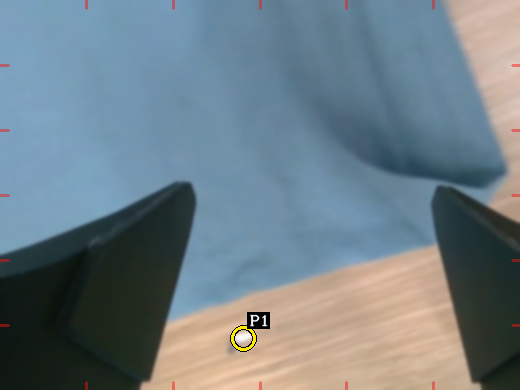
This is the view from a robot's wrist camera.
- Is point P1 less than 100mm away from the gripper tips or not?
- No
